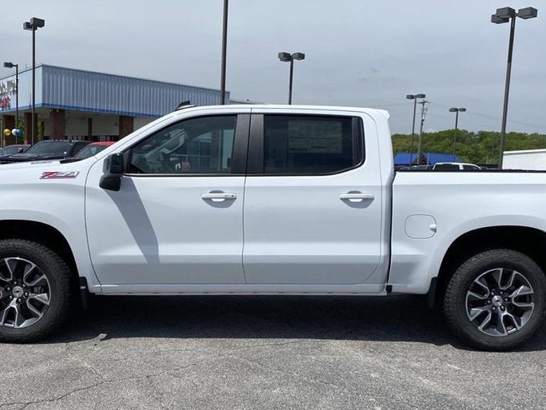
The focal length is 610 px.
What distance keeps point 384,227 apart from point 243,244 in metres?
1.12

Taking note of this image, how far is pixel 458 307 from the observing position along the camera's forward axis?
485 centimetres

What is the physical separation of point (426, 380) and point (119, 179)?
2733 millimetres

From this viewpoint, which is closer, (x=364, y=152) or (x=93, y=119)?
(x=364, y=152)

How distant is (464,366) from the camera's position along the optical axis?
4.59 meters

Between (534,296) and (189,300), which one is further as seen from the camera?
(189,300)

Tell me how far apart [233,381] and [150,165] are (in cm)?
184

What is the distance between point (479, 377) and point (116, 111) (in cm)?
3660

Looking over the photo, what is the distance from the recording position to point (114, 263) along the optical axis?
485 centimetres

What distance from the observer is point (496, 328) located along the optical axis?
4.91 metres

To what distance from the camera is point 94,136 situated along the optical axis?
1851 inches

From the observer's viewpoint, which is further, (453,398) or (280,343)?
(280,343)

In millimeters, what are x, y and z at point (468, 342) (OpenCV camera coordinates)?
(1586, 1118, 4906)

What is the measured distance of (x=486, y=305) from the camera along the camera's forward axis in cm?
490

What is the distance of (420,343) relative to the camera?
5.16 metres

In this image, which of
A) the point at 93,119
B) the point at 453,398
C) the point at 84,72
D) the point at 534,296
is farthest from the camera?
the point at 93,119

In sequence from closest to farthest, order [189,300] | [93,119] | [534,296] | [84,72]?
[534,296] < [189,300] < [84,72] < [93,119]

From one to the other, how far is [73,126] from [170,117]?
46.9 metres

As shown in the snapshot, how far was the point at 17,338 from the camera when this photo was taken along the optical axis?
489cm

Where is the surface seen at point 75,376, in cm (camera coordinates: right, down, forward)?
(-138, 120, 424)

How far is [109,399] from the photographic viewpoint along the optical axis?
3.86 m

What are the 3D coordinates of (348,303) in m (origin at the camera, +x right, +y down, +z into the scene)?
(0.81, 1.05, 6.49)

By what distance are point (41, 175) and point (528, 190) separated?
3839 mm
